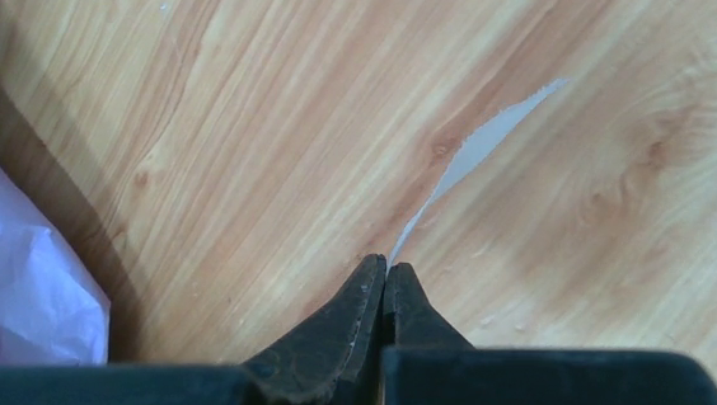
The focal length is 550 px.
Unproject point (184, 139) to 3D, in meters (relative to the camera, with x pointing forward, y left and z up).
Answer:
(0.261, 0.079, 0.029)

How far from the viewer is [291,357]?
0.080 m

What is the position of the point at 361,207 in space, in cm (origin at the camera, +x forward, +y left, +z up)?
(21.3, -0.2, -0.2)

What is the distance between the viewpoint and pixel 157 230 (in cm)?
27.6

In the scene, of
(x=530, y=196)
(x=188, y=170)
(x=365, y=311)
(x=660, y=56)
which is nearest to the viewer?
(x=365, y=311)

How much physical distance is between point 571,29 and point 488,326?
104 millimetres

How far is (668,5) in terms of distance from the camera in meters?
0.152

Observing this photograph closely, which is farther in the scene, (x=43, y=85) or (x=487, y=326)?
(x=43, y=85)

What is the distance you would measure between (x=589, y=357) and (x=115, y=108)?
0.955ft

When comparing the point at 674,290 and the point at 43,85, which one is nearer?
the point at 674,290

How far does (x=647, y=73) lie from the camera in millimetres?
156

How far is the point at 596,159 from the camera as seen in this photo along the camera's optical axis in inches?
6.53

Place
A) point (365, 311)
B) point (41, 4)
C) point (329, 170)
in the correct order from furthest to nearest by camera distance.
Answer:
1. point (41, 4)
2. point (329, 170)
3. point (365, 311)

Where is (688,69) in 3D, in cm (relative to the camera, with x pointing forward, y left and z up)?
(15.1, -9.7, 3.9)

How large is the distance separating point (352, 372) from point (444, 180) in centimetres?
12.8

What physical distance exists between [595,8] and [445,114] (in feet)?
0.195

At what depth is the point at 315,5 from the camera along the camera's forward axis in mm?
217

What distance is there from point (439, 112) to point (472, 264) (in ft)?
0.182

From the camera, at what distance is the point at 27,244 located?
0.846 feet

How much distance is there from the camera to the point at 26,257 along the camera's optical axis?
0.844ft

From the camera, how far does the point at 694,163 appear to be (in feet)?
0.497

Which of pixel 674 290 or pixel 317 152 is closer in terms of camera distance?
pixel 674 290

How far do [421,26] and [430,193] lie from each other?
6.0 cm
